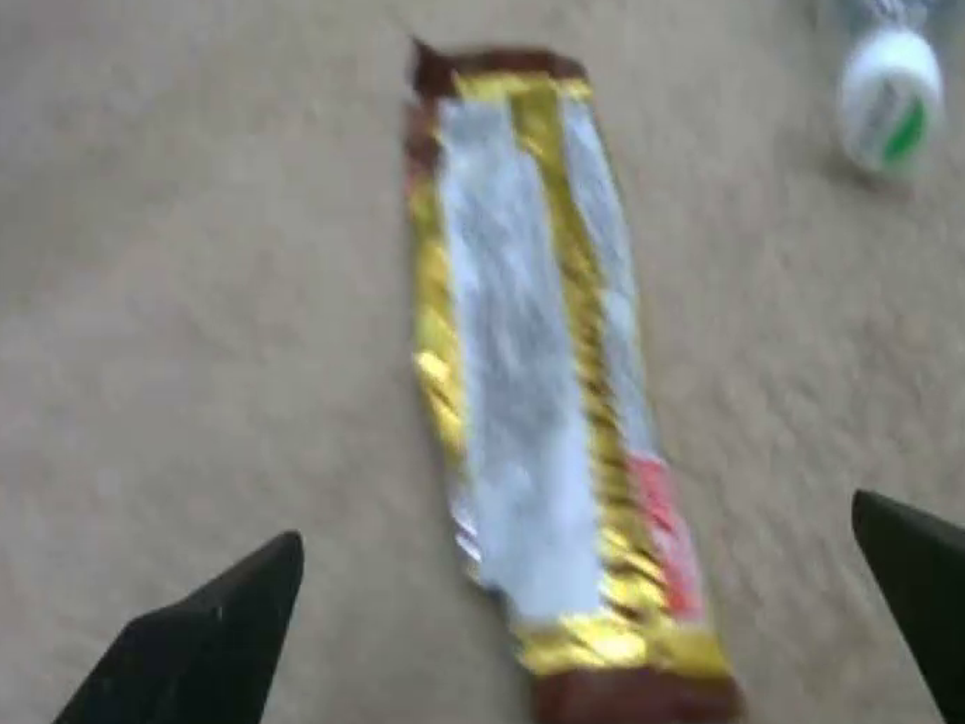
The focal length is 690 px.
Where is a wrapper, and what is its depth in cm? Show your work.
Pixel: (552, 408)
Edge pixels: (428, 416), (642, 364)
Size in the image = √((642 - 428)² + (416 - 364)²) = 220 px
Actual size ≈ 5.9 cm
Distance = focal length × actual size / size in the image = 690 × 5.9 / 220 = 18.5 cm
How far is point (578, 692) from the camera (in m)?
0.144
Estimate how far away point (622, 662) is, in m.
0.146
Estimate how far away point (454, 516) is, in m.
0.164
